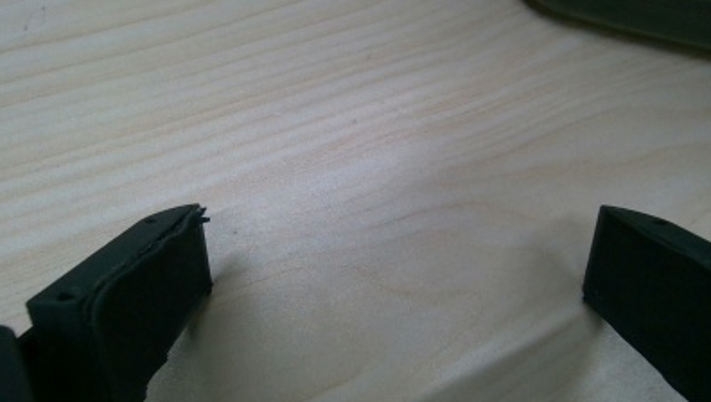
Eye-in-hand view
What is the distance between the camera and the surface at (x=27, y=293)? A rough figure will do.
around 98 mm
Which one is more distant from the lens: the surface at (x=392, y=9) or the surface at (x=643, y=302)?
the surface at (x=392, y=9)
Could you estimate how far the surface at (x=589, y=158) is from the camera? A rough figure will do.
around 111 mm
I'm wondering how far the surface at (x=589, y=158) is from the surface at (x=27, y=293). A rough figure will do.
around 155 mm
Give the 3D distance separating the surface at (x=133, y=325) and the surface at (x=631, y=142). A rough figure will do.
around 134 mm
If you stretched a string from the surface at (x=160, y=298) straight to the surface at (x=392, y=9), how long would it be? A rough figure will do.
around 121 mm
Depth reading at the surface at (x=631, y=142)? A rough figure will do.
around 113 mm
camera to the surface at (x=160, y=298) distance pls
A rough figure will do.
around 71 mm
